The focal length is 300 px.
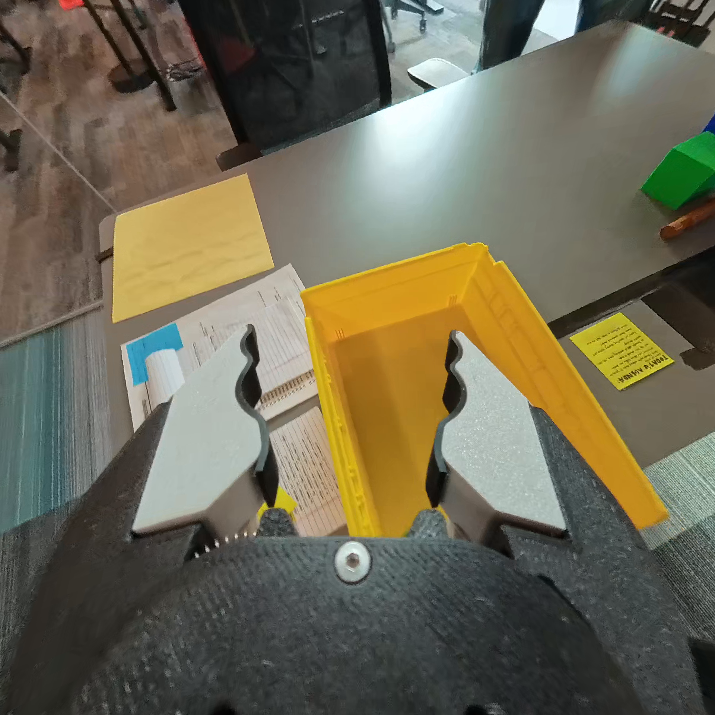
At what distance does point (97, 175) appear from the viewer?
1992 mm

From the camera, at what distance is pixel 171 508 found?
62 millimetres

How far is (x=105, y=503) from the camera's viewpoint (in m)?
0.062

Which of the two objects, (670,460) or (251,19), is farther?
(670,460)

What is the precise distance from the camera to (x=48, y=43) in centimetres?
318.5

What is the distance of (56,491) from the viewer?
112.0cm

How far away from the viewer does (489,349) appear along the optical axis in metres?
0.369

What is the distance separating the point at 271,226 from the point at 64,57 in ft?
15.023

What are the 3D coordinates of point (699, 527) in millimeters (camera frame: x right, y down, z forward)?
(979, 486, 859)

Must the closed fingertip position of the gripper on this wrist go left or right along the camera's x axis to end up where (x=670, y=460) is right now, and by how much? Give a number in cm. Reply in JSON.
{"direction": "right", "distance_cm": 97.9}

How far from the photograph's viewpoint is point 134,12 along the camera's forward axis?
2.951 metres

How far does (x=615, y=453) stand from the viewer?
0.756 feet

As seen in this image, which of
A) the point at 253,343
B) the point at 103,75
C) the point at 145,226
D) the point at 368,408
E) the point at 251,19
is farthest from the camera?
the point at 103,75

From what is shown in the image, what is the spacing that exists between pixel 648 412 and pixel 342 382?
34.1 centimetres

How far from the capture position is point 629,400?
334 mm

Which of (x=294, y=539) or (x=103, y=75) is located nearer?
(x=294, y=539)

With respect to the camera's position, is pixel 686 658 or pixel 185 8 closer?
pixel 686 658

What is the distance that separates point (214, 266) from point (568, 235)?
551mm

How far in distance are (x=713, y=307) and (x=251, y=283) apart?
0.614m

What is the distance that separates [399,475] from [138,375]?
14.90 inches

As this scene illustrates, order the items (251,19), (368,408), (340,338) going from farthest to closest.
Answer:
(251,19)
(340,338)
(368,408)

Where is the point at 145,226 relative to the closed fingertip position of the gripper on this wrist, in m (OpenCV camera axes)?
(-0.397, -0.231, 0.408)

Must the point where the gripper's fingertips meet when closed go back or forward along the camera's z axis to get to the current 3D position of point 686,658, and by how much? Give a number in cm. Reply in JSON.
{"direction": "back", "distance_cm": 10.9}

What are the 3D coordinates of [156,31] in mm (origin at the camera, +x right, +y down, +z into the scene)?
(-1959, -3189, 2931)

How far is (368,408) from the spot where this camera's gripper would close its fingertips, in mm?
224

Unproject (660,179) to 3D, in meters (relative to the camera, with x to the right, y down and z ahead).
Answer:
(0.438, -0.257, 0.433)

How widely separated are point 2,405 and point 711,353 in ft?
7.186
